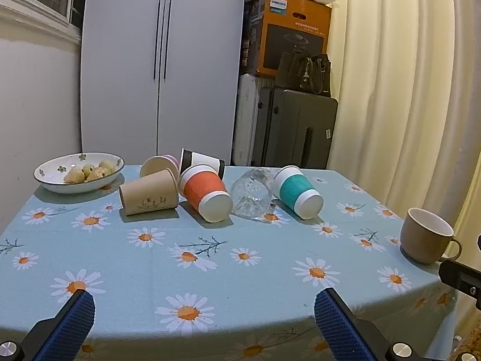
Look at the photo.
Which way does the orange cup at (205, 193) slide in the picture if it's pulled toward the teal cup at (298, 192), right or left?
right

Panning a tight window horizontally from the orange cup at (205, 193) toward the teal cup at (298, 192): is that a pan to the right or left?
right

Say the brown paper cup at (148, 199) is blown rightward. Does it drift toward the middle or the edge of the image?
the middle

